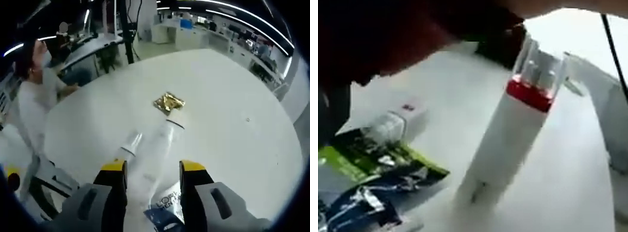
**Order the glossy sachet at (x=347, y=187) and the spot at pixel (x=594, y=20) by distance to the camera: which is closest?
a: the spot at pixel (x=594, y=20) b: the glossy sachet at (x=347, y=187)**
b

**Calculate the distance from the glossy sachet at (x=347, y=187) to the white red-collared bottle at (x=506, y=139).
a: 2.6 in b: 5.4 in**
b

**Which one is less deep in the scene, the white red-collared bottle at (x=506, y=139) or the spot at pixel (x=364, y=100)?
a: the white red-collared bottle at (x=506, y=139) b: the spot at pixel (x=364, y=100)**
a

